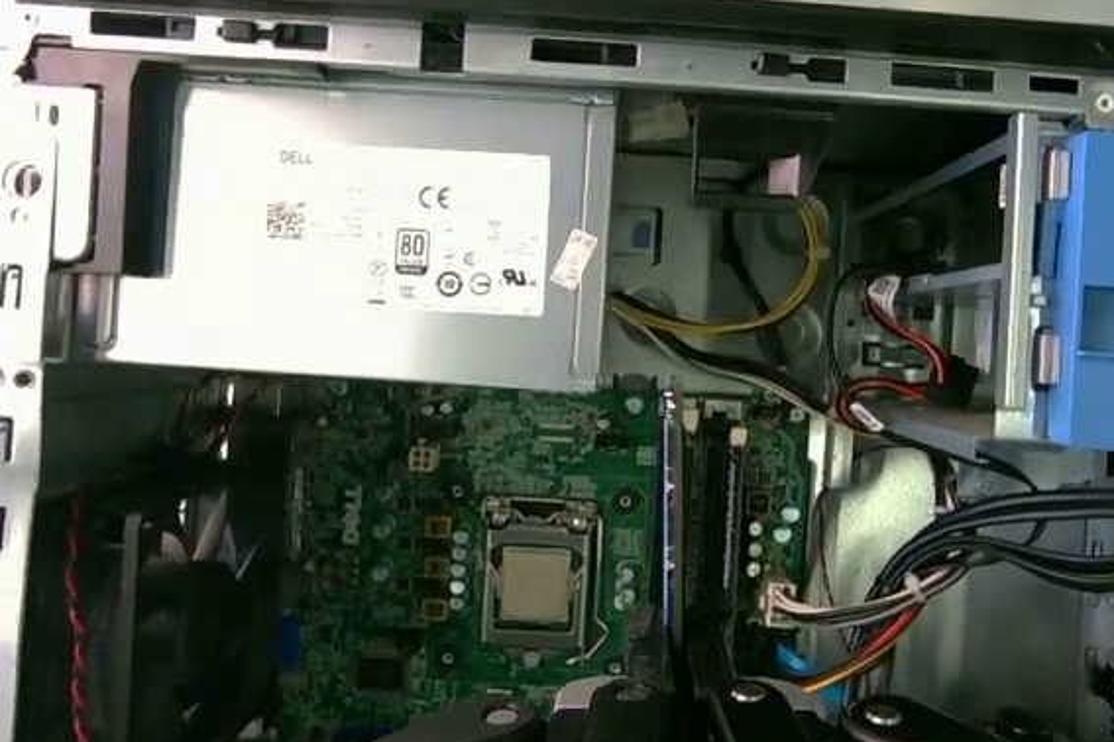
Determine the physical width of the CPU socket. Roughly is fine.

2 inches

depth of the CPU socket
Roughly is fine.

13 inches

